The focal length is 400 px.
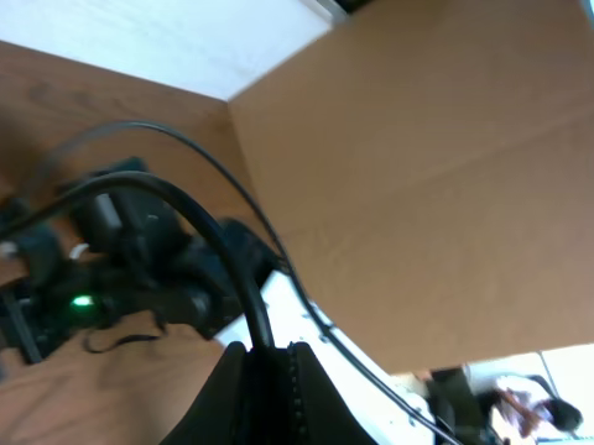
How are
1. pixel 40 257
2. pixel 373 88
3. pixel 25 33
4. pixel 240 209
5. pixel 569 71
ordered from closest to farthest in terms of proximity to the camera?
pixel 40 257
pixel 25 33
pixel 569 71
pixel 373 88
pixel 240 209

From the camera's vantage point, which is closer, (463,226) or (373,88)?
(463,226)

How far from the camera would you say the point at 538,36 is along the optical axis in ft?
2.46

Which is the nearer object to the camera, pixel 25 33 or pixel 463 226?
pixel 25 33

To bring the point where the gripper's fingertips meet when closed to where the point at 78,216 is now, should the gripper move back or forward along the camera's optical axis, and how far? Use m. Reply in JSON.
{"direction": "forward", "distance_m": 0.191}

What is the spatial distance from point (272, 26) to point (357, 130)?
292mm

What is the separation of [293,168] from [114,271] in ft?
2.46

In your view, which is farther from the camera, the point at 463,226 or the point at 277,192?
the point at 277,192

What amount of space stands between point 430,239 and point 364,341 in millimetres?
296

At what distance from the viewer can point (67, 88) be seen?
0.69 meters

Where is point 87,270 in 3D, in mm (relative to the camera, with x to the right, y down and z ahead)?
(-173, 39, 319)

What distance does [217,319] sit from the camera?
28.1 centimetres

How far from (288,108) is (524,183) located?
21.59 inches

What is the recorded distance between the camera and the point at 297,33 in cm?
91.9

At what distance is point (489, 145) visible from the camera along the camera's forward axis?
2.652 feet

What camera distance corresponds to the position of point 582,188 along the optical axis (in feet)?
2.44

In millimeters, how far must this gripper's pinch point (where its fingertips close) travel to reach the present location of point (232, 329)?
198

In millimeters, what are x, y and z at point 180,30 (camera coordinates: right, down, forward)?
(-225, -369, 755)

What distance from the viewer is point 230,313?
10.92 inches

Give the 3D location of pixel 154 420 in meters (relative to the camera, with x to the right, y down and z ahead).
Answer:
(-0.227, 0.315, 0.619)

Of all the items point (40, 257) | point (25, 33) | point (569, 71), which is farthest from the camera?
point (569, 71)

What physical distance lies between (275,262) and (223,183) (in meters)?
0.70

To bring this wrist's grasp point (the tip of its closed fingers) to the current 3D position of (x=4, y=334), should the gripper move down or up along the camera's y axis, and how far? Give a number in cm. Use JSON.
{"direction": "down", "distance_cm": 5.2}

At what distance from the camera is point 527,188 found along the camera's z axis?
785 mm

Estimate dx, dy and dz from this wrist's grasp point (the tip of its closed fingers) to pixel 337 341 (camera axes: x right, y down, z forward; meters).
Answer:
(0.038, 0.060, 0.222)

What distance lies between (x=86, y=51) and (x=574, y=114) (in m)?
0.89

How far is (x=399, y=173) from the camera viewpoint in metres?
0.90
